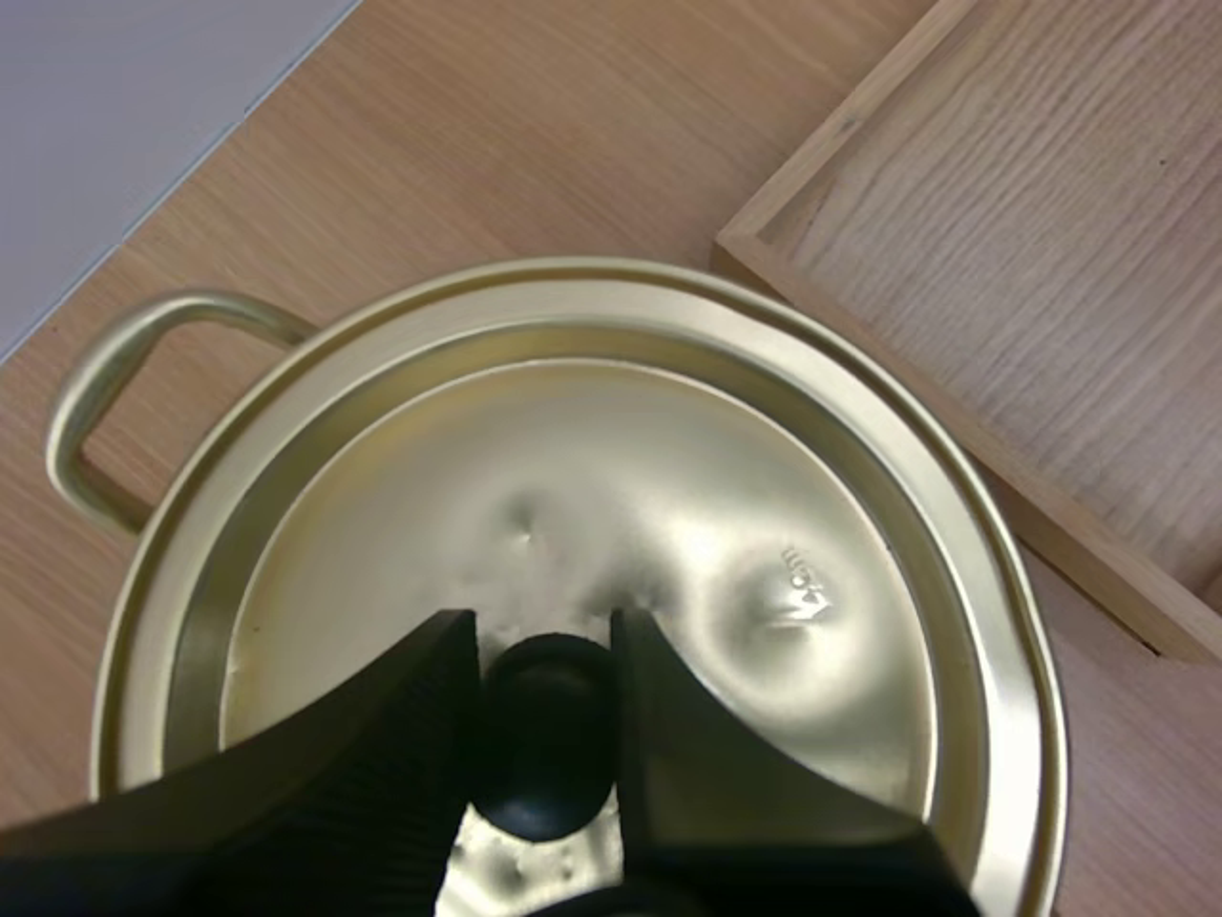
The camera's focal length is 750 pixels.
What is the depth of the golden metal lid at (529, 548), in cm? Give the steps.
Actual size ≈ 16.1 cm
Endpoints: (165, 499), (1037, 618)
Size in the image = √((1037 - 165)² + (618 - 499)²) = 880 px
Distance from the camera = focal length · actual size / size in the image = 750 · 16.1 / 880 = 13.7 cm
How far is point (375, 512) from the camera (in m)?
0.143
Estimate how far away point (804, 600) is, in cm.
13.3
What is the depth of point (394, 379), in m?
0.142
